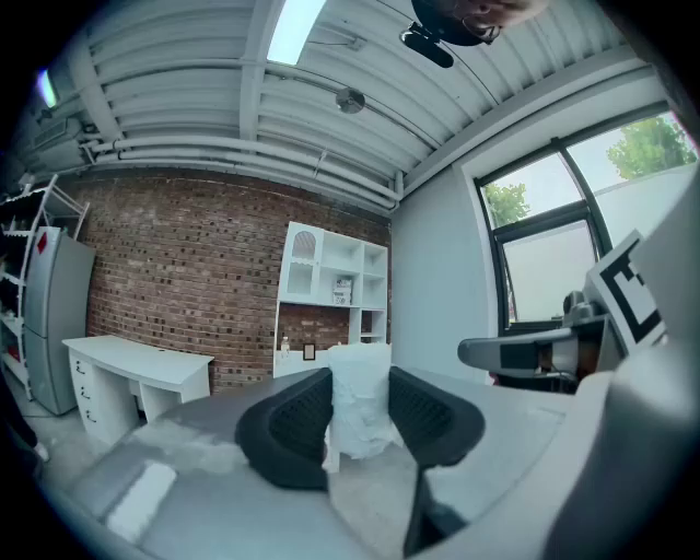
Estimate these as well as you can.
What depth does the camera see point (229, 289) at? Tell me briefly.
Point (229, 289) is at a depth of 1.28 m.
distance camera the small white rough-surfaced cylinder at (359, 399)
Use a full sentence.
The photo places the small white rough-surfaced cylinder at (359, 399) at a depth of 0.10 m.
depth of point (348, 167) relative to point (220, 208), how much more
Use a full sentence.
Taking point (220, 208) as the reference, point (348, 167) is farther away by 0.49 m.
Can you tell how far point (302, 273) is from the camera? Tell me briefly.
Point (302, 273) appears at a camera distance of 1.28 m.
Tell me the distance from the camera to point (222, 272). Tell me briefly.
Point (222, 272) lies at roughly 1.26 m from the camera.
